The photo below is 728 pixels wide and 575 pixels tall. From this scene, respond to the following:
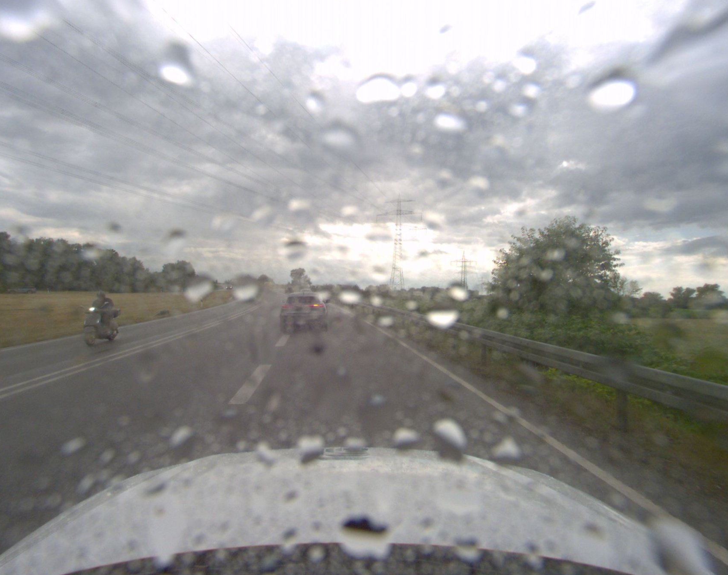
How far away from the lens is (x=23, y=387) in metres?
6.75

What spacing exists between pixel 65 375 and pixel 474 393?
24.7 feet

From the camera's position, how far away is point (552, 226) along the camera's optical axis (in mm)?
17292

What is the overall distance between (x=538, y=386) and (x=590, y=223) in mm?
11614

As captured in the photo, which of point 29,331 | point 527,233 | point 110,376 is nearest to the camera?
point 110,376

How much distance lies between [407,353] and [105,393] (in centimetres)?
643

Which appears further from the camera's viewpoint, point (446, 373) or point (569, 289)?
point (569, 289)

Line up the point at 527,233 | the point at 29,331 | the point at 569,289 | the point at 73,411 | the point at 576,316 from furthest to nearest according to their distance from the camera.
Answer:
the point at 29,331
the point at 527,233
the point at 569,289
the point at 576,316
the point at 73,411

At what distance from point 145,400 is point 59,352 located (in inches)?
285

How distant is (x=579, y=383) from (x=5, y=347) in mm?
15186

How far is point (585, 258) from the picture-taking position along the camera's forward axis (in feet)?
50.5

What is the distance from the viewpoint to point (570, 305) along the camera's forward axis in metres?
14.9

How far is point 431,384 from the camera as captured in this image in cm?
692

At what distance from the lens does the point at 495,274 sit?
16652mm

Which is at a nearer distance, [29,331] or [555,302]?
[555,302]

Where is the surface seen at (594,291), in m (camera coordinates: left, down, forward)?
(-7.90, 0.13, 15.16)

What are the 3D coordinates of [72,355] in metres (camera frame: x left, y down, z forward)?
(7.65, 1.77, 10.28)

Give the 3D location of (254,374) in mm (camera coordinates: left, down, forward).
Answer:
(2101, 1625, 7739)

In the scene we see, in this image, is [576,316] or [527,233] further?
[527,233]

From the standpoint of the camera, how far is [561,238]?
1611 cm

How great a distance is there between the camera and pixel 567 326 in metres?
11.3

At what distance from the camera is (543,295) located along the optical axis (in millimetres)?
16031

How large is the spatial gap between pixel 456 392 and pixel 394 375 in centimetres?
139
